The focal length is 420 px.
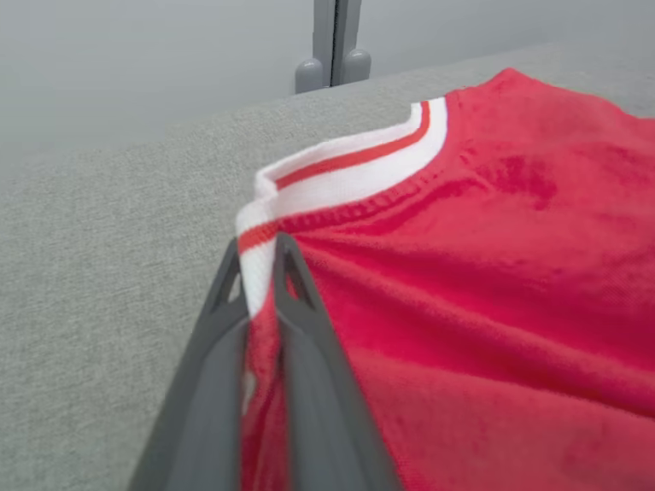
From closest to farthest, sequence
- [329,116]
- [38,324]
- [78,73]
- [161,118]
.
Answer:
[38,324] < [329,116] < [78,73] < [161,118]

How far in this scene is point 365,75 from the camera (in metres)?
0.588

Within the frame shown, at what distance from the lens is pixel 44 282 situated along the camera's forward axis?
0.553ft

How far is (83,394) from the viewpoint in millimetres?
138

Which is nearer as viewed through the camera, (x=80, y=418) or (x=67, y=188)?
(x=80, y=418)

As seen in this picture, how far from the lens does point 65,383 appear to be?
14.0cm

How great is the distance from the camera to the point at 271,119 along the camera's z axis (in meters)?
0.262

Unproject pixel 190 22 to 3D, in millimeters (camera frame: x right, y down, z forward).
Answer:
(-156, -256, 448)

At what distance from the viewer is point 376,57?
58.5 centimetres

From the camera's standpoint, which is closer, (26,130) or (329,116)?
(329,116)

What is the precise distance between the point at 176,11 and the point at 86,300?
40.0cm

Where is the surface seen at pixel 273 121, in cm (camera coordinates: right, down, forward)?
(-3.4, -7.8, 26.0)

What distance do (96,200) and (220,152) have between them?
0.073 metres

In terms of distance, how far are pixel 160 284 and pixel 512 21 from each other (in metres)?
0.657

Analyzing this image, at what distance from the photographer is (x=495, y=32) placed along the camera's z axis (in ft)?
2.033

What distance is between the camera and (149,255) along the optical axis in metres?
0.179

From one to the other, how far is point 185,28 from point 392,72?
11.89 inches

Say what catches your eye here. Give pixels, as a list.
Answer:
- garment [539, 308]
